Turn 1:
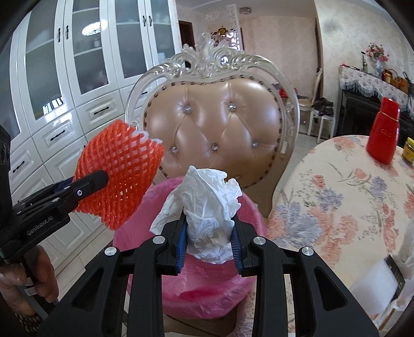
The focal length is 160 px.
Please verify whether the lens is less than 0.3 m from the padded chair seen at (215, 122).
no

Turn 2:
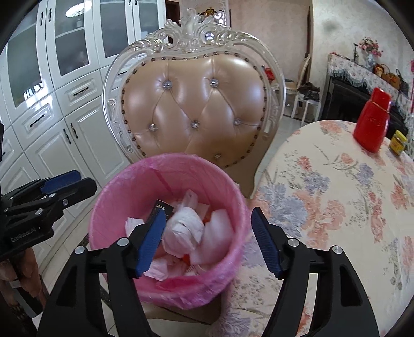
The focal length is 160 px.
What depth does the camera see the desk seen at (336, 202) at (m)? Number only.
0.233

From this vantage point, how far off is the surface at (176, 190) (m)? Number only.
0.342

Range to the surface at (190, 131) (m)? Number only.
0.430

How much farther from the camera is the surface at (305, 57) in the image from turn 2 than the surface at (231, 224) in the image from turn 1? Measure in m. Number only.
2.218

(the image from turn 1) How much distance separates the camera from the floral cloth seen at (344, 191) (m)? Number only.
0.267

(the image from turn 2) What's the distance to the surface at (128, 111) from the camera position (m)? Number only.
0.393

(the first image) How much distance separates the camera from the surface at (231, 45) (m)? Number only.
2.405

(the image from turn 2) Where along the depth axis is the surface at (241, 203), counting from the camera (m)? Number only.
0.204

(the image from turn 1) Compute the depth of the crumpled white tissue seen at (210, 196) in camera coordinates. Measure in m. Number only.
0.104

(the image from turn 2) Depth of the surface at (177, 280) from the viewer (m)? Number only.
0.145

